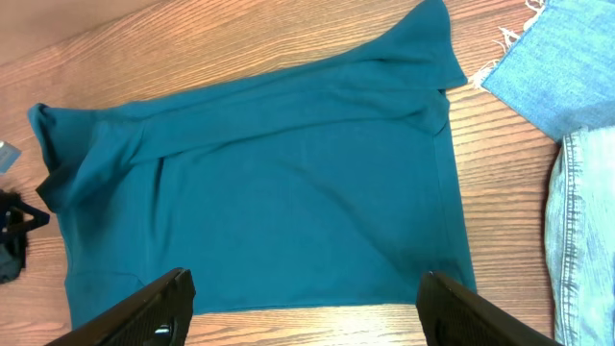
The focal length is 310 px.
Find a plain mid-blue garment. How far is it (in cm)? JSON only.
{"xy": [267, 181], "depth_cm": 45.1}
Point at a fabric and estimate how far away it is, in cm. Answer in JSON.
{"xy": [552, 78], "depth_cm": 33.6}
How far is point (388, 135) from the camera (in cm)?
39.6
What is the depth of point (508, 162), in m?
0.352
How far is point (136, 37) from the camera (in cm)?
54.2
